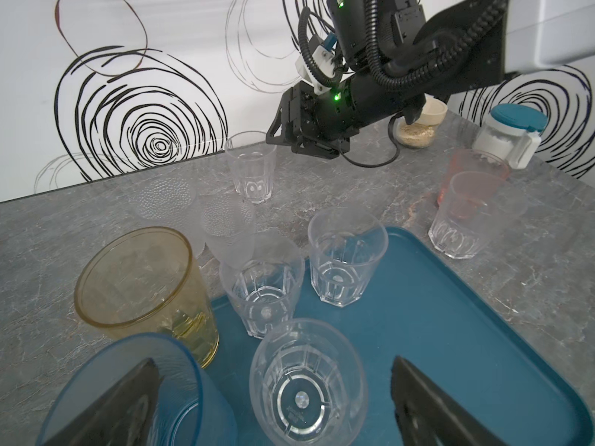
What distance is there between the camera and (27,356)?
257 millimetres

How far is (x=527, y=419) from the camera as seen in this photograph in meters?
0.25

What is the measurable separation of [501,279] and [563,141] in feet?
1.35

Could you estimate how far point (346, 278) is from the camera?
276mm

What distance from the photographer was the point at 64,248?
356 mm

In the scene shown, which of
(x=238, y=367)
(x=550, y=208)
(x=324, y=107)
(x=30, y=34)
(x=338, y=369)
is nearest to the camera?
(x=338, y=369)

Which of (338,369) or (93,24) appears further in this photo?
(93,24)

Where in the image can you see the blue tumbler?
(179, 387)

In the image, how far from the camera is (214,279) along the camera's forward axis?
337mm

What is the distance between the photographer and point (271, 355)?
8.23 inches

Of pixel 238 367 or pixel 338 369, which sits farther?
pixel 238 367

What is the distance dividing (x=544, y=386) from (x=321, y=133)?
34.7cm

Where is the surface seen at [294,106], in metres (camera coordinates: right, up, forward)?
(-0.005, 0.138, 0.321)

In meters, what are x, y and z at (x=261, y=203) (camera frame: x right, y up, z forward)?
(-0.066, 0.032, 0.440)

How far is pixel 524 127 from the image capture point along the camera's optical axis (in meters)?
0.48

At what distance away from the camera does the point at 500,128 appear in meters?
0.50

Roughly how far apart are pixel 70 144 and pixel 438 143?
76.1 cm

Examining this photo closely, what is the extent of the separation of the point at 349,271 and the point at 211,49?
0.46 meters
